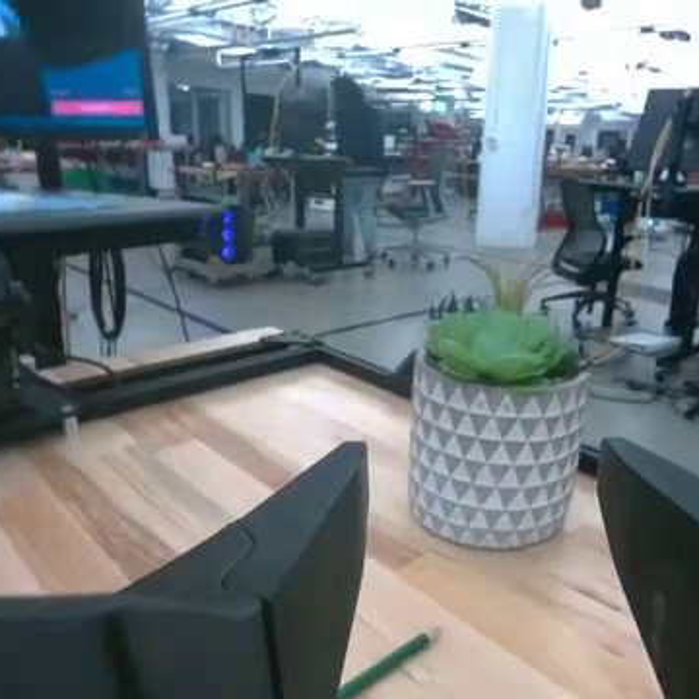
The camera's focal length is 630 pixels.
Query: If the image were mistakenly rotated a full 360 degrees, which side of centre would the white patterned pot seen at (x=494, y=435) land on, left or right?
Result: right
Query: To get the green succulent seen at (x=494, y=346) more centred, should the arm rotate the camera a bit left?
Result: no
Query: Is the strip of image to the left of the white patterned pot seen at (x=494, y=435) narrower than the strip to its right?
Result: no
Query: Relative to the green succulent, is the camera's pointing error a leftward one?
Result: yes
